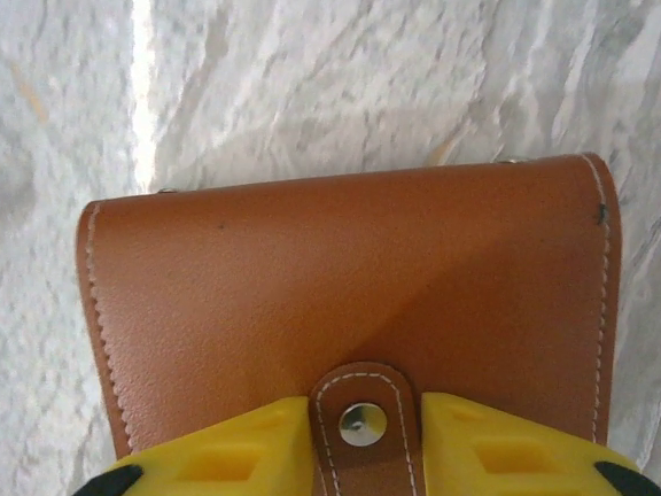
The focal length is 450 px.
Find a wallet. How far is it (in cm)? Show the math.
Location: (465, 277)
Opposite edges: (85, 313), (616, 297)
Size in pixels = sqrt((616 - 85)**2 + (313 - 297)**2) = 531 px
True size ~ 10.4 cm
Depth = focal length * true size / size in pixels = 450 * 10.4 / 531 = 8.8 cm
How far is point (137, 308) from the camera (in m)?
0.087
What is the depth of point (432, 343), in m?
0.088
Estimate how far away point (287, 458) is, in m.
0.067
